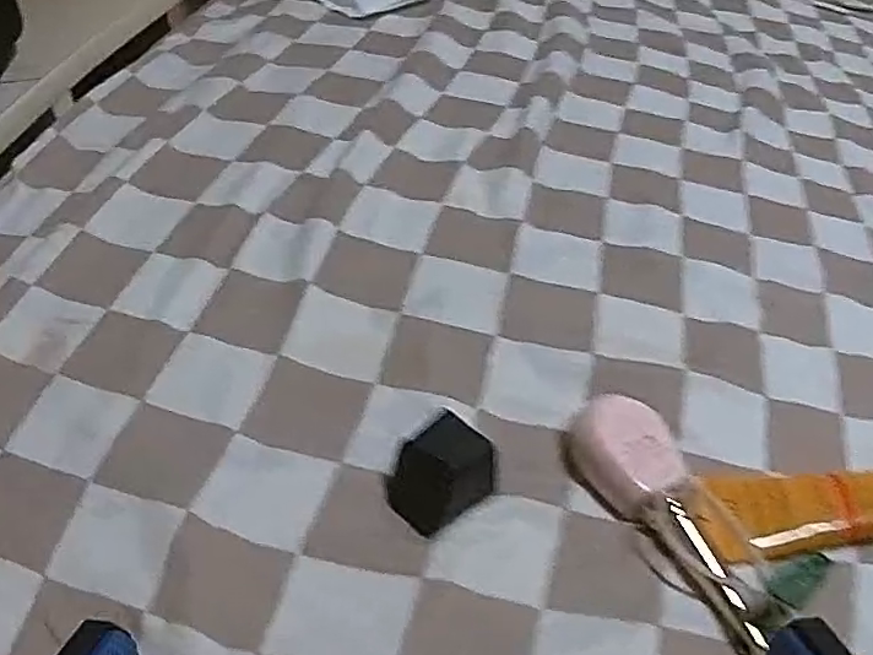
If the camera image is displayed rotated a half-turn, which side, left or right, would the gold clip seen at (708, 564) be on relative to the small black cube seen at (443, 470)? Left.
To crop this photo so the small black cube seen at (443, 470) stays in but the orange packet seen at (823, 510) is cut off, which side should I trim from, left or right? Right.
